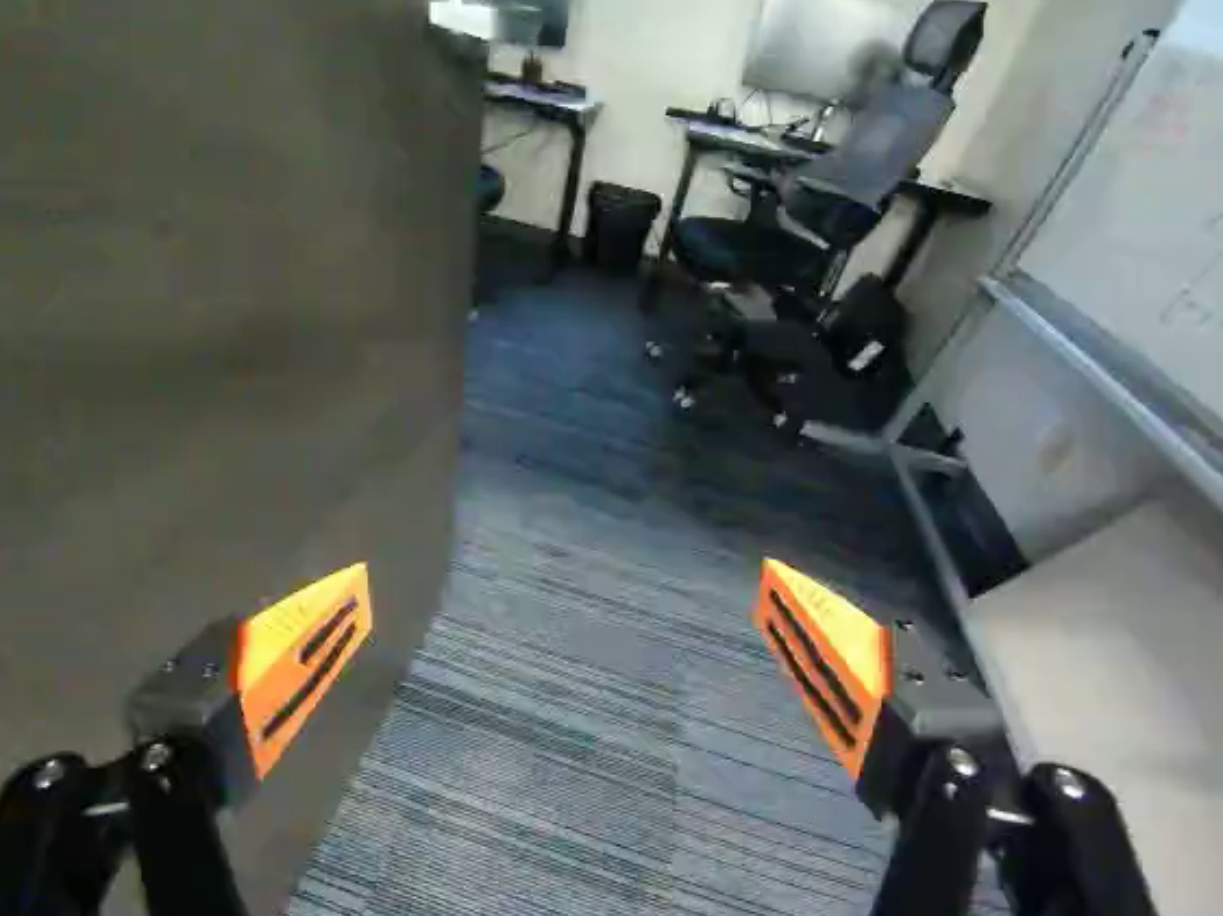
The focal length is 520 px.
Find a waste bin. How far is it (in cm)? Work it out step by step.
Location: (621, 227)
Edge pixels: (586, 224), (648, 236)
Apparent size = sqrt((648 - 586)**2 + (236 - 224)**2) = 63 px
Real size ~ 32.3 cm
Distance = focal length * real size / apparent size = 520 * 32.3 / 63 = 266.6 cm
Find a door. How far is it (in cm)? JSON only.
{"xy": [122, 351], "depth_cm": 26.4}
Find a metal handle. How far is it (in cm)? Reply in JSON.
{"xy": [466, 14], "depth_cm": 43.2}
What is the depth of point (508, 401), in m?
1.757
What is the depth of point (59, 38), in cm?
19.7
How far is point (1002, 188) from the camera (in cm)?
194.0
